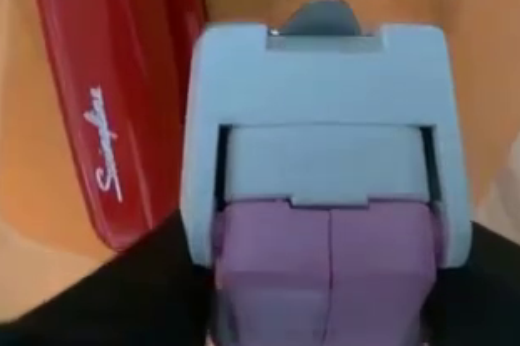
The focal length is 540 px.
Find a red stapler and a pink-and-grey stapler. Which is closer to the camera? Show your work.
Red stapler: pixel (102, 37), depth ≈ 14.9 cm
Pink-and-grey stapler: pixel (318, 198), depth ≈ 7.4 cm
Compare the depths: 7.4 < 14.9
Closer to the camera: pink-and-grey stapler
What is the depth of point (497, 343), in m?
0.07
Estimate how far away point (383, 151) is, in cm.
7.7
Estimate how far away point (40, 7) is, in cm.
15.1
